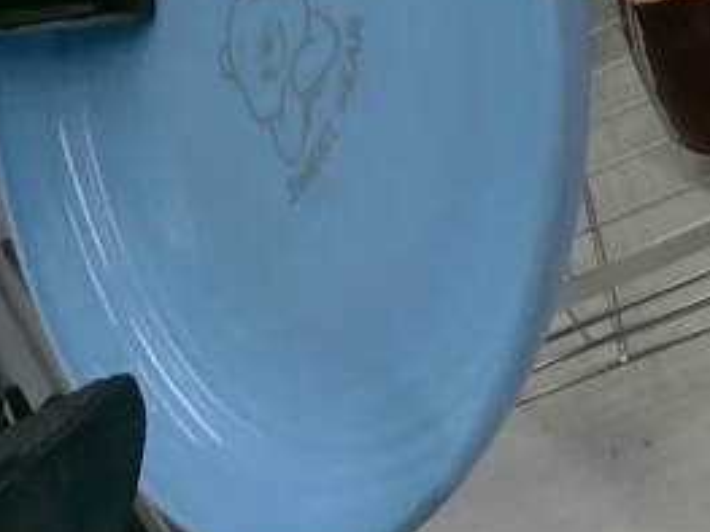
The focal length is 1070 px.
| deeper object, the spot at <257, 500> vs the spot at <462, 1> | the spot at <257, 500> |
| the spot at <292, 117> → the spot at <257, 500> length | 76 mm |
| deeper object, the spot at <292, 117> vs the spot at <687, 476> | the spot at <687, 476> |
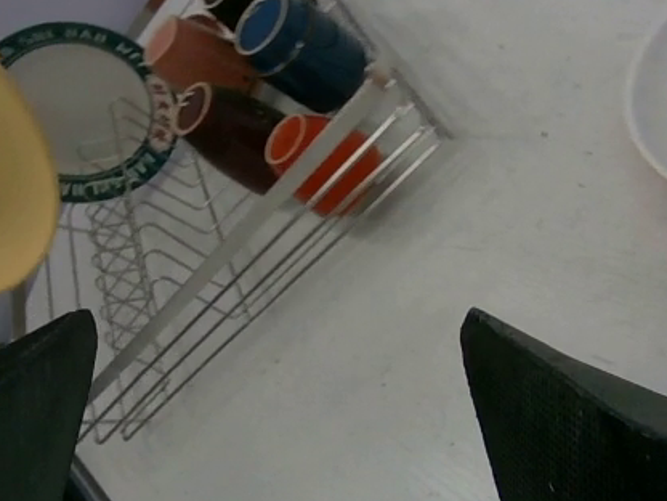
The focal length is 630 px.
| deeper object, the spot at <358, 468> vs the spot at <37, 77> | the spot at <37, 77> |
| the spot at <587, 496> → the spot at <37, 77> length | 589 mm |
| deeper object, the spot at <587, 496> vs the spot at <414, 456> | the spot at <414, 456> |
